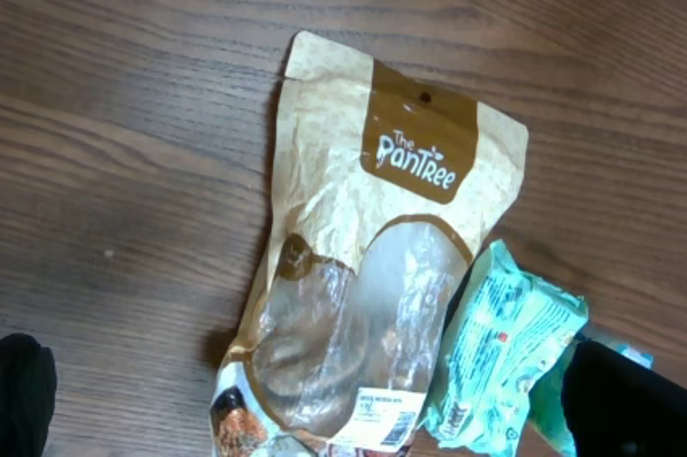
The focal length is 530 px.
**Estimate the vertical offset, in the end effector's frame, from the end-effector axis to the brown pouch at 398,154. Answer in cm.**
down by 3.2 cm

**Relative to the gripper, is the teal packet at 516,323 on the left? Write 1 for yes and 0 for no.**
0

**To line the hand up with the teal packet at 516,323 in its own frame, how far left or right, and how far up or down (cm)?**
right by 12.2 cm; down by 13.2 cm

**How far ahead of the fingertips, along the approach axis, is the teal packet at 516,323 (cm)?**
16.0 cm

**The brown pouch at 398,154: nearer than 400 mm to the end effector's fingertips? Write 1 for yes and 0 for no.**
1

